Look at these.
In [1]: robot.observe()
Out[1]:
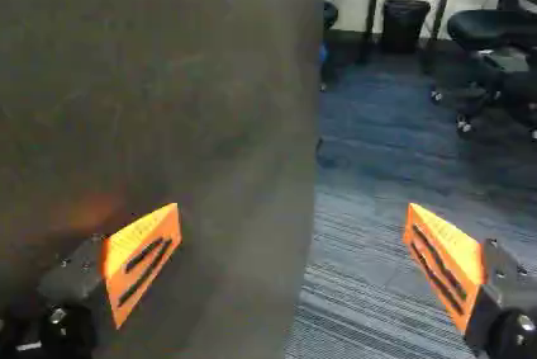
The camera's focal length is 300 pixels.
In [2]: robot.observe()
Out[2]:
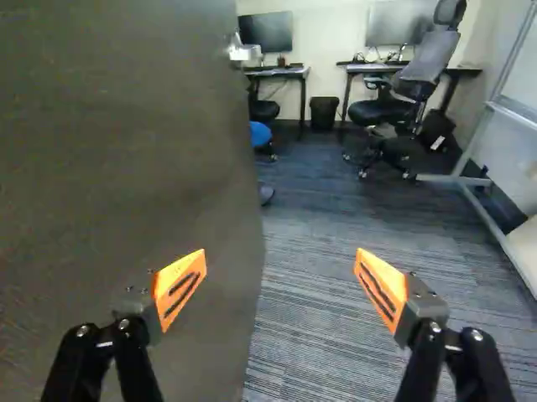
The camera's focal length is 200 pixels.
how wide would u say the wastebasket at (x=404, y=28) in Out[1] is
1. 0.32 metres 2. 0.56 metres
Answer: 1.
